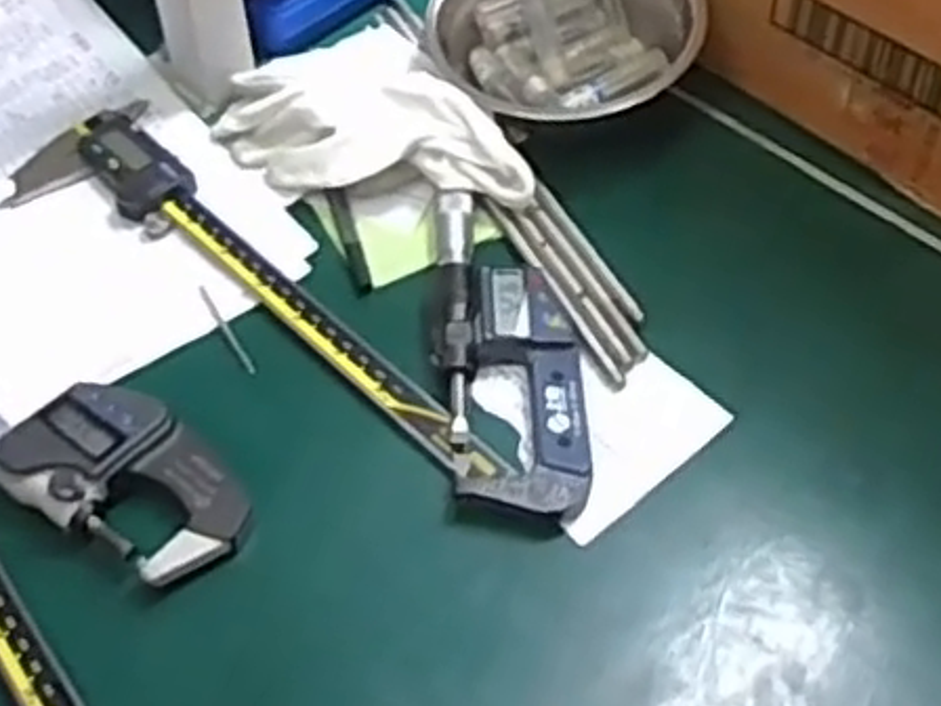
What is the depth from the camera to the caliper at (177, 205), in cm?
52.6
